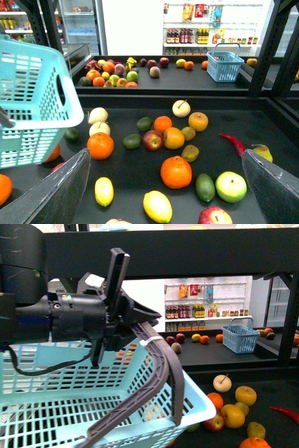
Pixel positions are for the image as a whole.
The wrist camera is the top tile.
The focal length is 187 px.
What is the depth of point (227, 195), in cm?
51.4
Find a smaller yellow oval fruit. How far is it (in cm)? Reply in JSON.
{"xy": [104, 190], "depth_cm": 53.1}
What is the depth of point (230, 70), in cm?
126.5
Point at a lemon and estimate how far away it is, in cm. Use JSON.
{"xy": [158, 206], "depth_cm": 48.8}
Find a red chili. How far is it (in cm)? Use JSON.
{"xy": [238, 143], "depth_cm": 71.0}
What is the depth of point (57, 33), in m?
0.893
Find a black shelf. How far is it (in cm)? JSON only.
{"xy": [136, 173], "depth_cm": 62.9}
